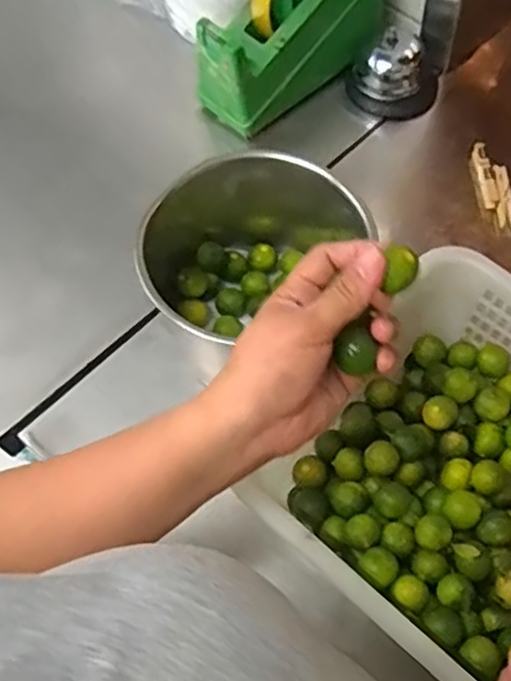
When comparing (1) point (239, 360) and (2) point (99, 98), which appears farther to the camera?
(2) point (99, 98)

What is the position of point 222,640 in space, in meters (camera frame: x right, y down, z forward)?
(-0.011, 0.101, 0.212)

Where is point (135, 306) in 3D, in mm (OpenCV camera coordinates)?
(-107, -28, 619)

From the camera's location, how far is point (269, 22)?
2.271 feet

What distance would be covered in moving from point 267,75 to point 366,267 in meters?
0.420

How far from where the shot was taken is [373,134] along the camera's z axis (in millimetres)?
732

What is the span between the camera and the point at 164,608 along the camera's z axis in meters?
0.217

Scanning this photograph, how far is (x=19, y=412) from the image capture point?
1.897 feet

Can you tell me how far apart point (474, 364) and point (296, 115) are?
36.4 centimetres

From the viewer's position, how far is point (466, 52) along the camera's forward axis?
31.77 inches

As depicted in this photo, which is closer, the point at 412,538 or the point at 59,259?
the point at 412,538

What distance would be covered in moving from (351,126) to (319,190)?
18.6 cm

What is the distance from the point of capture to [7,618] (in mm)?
205

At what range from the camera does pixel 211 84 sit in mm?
711

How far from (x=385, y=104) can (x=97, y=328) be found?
390mm

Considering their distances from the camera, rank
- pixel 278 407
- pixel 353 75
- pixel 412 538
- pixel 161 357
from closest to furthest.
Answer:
pixel 278 407 < pixel 412 538 < pixel 161 357 < pixel 353 75

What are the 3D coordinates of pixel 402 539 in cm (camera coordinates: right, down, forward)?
(10.1, 13.7, 43.1)

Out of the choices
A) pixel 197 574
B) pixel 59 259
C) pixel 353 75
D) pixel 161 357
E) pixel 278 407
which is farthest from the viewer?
pixel 353 75

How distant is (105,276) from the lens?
2.106ft

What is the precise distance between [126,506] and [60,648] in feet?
0.504

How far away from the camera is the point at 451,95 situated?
0.754m

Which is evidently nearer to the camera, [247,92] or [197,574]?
[197,574]

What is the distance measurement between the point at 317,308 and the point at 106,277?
346 mm
